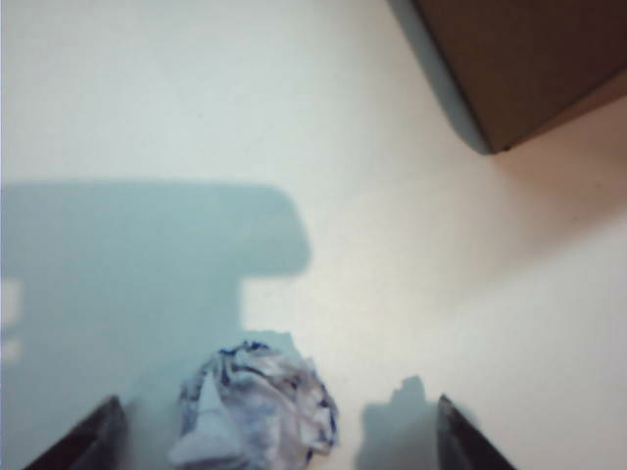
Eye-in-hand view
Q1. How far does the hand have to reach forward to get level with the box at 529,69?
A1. 0.037 meters

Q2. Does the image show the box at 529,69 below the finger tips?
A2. no

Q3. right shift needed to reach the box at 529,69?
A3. yes

